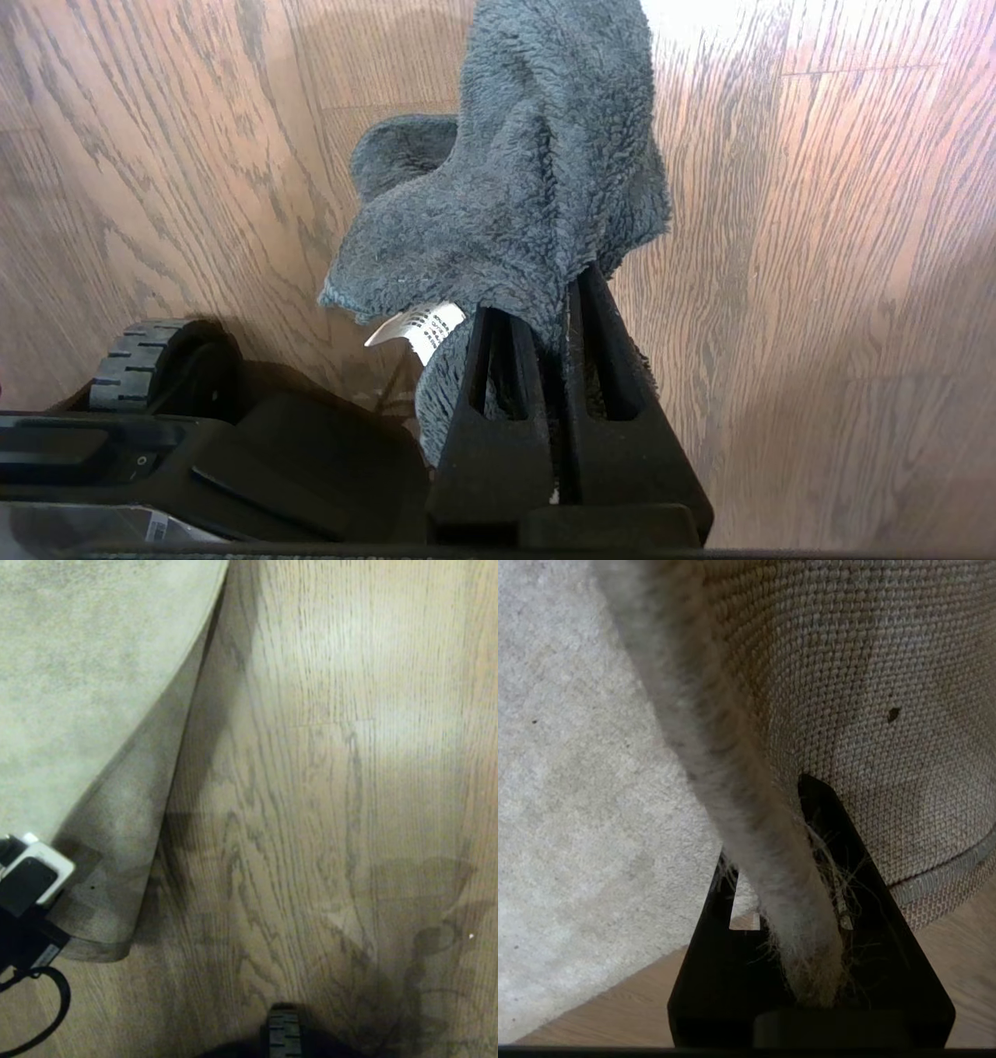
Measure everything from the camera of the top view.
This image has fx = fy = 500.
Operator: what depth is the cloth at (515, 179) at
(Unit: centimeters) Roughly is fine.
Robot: Roughly 11 cm
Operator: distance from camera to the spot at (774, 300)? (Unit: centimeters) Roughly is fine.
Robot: Roughly 49 cm
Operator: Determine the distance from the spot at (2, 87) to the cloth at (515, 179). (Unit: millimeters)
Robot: Roughly 548 mm
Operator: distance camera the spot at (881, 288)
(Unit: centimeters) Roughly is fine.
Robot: Roughly 49 cm
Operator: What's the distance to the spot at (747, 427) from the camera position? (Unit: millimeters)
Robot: Roughly 565 mm
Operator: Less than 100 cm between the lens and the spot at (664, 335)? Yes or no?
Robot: Yes
